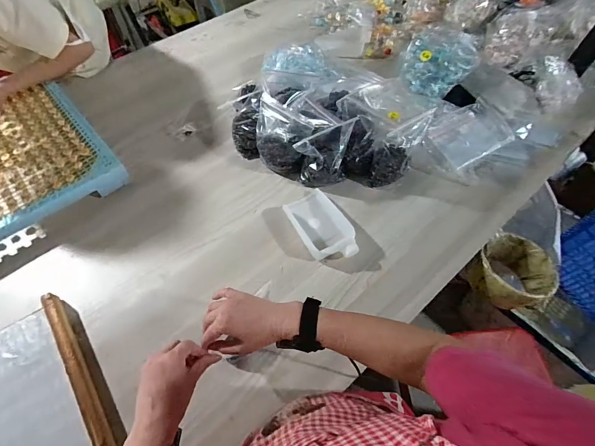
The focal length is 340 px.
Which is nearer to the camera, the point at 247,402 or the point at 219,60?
the point at 247,402

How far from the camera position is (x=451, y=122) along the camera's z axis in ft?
3.04

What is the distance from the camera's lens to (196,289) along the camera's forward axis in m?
0.75

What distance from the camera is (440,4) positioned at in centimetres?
123.3

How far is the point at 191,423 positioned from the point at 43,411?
0.858ft

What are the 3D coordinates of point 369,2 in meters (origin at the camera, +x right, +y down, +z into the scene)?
(0.258, -0.795, 1.231)

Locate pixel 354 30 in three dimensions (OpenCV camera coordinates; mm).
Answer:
(185, -632, 1120)

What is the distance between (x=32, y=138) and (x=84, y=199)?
0.24 meters

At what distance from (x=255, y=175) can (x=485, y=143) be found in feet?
1.98

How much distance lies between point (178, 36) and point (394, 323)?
4.012 ft

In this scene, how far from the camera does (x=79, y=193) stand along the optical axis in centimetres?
77.5

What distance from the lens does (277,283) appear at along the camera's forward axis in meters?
0.74

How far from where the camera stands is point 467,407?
282 millimetres

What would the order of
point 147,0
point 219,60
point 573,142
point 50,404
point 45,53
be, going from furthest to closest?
point 147,0 → point 219,60 → point 573,142 → point 45,53 → point 50,404

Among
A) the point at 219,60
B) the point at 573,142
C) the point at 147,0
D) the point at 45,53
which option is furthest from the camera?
the point at 147,0

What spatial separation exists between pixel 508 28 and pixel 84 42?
1.18 metres

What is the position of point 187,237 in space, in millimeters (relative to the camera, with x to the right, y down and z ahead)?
(-258, 34, 789)

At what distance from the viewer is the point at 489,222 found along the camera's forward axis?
0.80 meters

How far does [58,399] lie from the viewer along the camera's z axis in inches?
23.59

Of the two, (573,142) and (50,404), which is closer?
(50,404)

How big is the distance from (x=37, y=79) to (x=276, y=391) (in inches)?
36.66

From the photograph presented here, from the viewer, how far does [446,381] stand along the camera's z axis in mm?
307

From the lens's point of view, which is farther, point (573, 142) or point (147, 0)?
point (147, 0)
